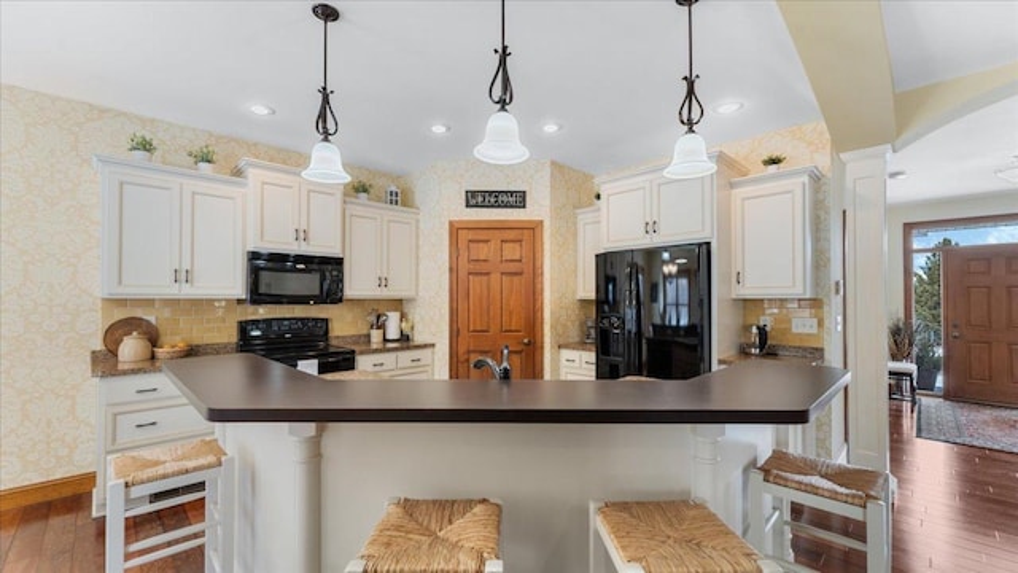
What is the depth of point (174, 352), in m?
3.148
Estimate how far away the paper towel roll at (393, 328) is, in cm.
444.1
